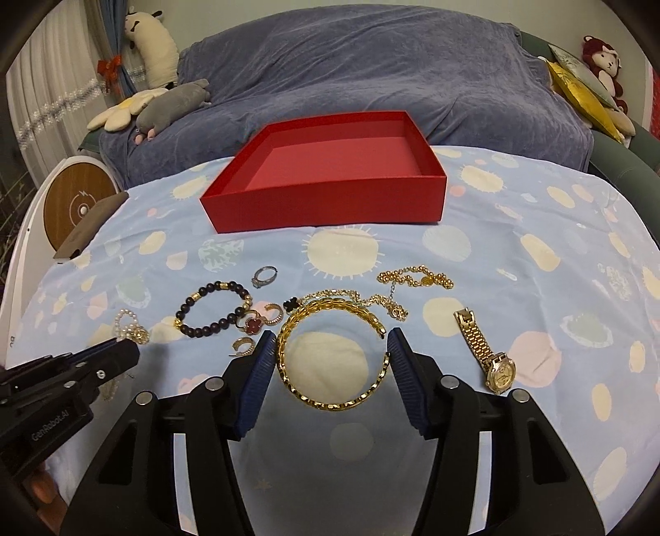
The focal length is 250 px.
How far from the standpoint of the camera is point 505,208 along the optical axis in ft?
0.764

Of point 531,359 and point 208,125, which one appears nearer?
point 531,359

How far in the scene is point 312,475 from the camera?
0.350 feet

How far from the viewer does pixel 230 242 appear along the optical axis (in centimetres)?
23.4

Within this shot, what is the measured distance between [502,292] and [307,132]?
0.379 metres

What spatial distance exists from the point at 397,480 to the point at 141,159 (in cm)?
130.4

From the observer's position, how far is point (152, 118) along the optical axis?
2.644ft

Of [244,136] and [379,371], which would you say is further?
[244,136]

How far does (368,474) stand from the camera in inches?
4.09

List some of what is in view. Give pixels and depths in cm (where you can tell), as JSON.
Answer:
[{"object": "grey plush toy", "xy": [173, 107], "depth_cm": 85.5}, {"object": "blue-grey blanket", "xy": [371, 69], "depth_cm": 84.6}, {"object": "yellow cushion", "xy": [578, 93]}, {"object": "cream flower cushion", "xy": [123, 109]}, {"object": "red-and-white plush monkey", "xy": [602, 62]}]

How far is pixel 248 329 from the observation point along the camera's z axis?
17.8cm

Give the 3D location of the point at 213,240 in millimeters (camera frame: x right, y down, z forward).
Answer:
(-128, -29, 257)

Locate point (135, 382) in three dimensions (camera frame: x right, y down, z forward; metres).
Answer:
(-0.163, 0.096, 0.149)

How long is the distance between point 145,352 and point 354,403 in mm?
179

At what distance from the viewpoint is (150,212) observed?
338mm

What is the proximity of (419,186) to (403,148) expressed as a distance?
0.188m

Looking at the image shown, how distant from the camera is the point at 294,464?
112mm

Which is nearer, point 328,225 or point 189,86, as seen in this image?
point 328,225
